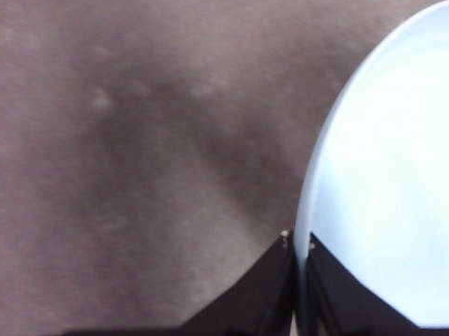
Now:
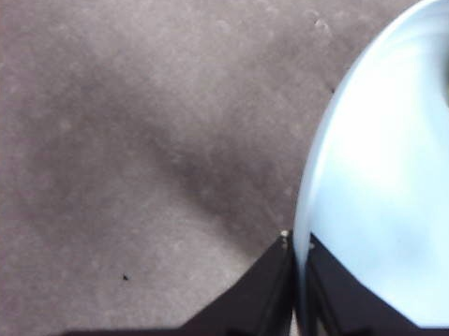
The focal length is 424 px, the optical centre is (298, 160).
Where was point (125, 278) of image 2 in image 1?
hidden
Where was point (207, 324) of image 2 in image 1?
on the gripper
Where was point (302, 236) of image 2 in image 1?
moved
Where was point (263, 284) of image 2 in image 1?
on the gripper
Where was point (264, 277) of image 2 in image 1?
on the gripper
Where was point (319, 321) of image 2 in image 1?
on the gripper
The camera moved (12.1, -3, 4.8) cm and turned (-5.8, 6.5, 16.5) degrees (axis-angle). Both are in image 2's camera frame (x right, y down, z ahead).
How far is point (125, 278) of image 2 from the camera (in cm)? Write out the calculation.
In image 1: hidden, so can't triangulate
Depth by eye ≈ 26.6 cm
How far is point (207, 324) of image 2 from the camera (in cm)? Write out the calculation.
In image 1: it moves with the camera, so can't triangulate
Depth by eye ≈ 8.0 cm
